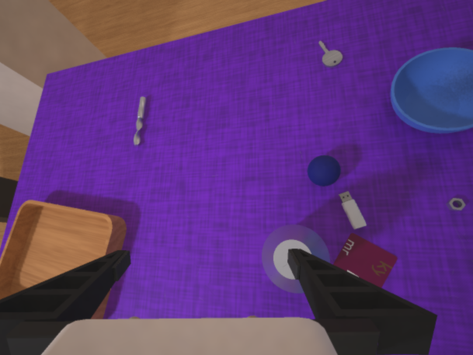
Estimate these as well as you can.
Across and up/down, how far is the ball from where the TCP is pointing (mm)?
126 right and 20 up

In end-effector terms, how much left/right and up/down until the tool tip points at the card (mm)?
173 right and 84 down

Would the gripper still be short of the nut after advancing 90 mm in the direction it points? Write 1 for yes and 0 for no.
1

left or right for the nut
right

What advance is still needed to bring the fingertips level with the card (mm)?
136

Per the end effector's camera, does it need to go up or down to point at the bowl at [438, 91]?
up

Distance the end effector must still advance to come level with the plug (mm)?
159

